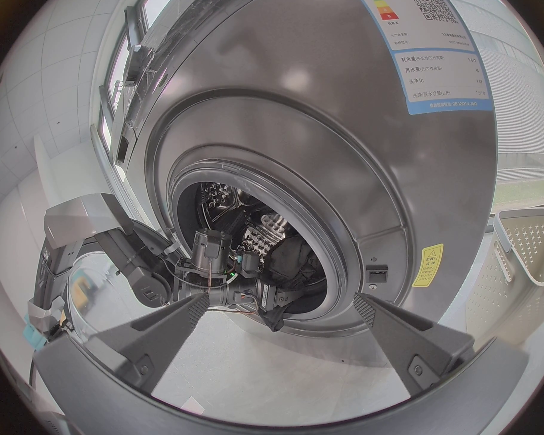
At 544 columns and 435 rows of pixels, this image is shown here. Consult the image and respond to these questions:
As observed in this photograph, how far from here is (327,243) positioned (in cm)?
13.8

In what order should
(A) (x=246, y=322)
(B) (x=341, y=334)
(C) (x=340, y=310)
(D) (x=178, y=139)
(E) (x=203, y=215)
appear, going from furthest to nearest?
(A) (x=246, y=322) → (E) (x=203, y=215) → (B) (x=341, y=334) → (C) (x=340, y=310) → (D) (x=178, y=139)

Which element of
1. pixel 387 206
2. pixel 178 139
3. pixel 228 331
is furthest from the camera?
pixel 228 331

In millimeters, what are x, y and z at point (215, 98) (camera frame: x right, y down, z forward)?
(-47, -97, 104)

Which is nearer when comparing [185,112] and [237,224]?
[185,112]

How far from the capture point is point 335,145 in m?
0.09

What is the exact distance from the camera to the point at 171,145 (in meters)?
0.17

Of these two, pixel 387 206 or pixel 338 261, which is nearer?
pixel 387 206

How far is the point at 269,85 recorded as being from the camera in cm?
8.2

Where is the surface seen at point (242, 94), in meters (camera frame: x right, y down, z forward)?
(-0.022, -0.090, 0.094)

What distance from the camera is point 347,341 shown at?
0.758 feet

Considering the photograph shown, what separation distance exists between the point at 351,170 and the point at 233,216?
0.49 metres

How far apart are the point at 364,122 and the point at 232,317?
63.4cm

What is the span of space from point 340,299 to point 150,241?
371mm

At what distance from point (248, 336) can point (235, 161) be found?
0.69 meters

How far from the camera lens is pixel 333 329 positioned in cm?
23.0

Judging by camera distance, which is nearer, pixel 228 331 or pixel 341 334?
pixel 341 334

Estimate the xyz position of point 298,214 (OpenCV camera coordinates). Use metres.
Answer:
(0.023, -0.002, 0.135)

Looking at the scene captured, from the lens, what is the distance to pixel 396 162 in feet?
0.24

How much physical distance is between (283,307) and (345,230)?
0.654 ft

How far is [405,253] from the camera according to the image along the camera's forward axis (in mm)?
101

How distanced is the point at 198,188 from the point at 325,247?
0.23 m

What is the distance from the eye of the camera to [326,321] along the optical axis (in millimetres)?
223
